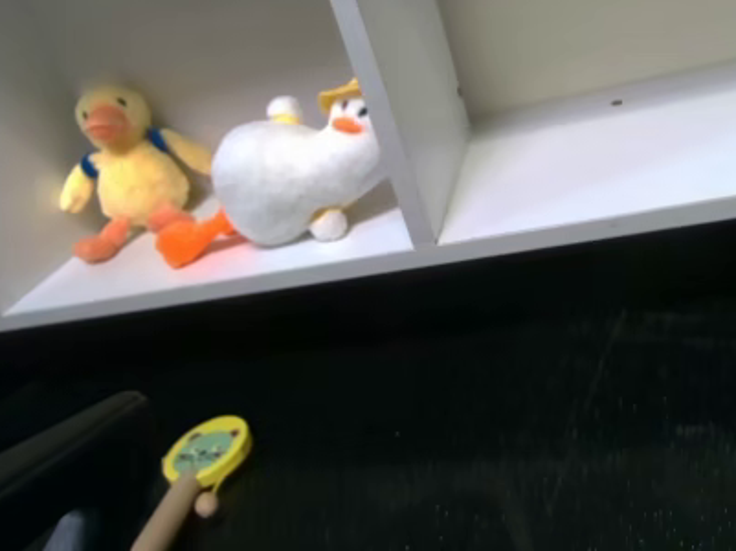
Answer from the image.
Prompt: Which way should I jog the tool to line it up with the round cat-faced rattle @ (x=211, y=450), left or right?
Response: left

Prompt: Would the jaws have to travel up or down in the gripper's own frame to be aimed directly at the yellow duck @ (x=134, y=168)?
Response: down

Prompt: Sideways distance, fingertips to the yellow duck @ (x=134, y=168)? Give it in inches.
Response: left: 9.4 in

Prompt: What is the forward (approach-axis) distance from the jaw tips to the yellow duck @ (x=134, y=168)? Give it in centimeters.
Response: approx. 33.9 cm

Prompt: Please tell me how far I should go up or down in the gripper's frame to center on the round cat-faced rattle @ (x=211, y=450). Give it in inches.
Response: down: 7.8 in

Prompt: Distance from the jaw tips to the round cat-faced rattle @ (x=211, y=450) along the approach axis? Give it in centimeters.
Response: approx. 16.2 cm

